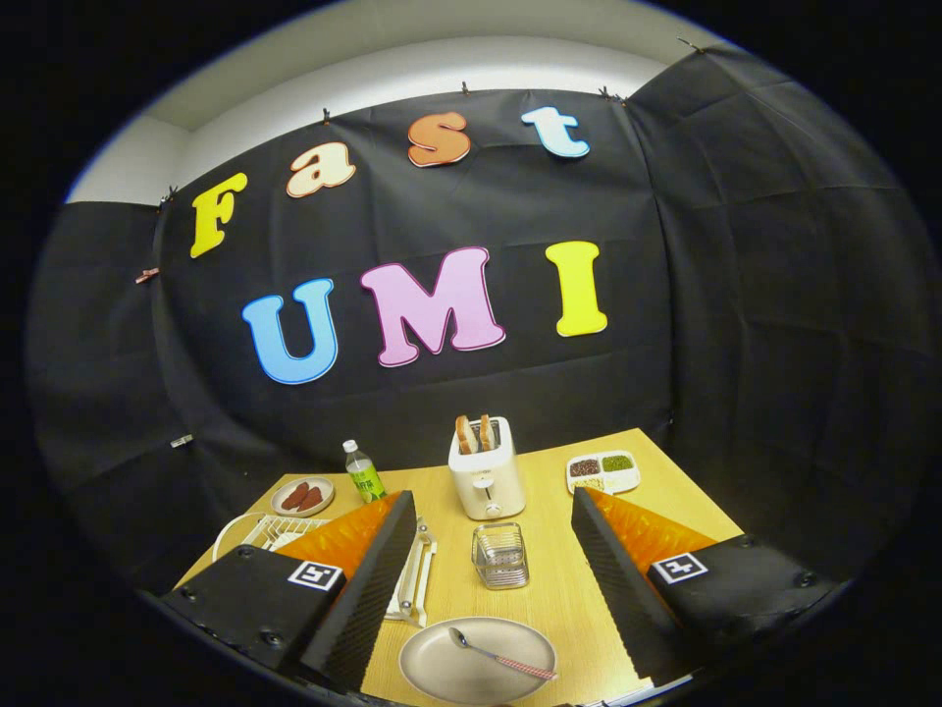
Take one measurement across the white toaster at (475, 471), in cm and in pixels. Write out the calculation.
True size ~ 11.3 cm
Edge pixels: (453, 476), (516, 463)
Apparent size = sqrt((516 - 453)**2 + (476 - 463)**2) = 64 px
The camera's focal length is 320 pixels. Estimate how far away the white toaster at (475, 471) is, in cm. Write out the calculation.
Depth = focal length * true size / apparent size = 320 * 11.3 / 64 = 56.5 cm
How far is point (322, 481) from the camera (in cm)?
74.8
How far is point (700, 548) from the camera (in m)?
0.07
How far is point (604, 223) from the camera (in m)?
0.84
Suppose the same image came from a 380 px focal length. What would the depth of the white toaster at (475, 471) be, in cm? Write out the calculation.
Depth = focal length * true size / apparent size = 380 * 11.3 / 64 = 67.1 cm
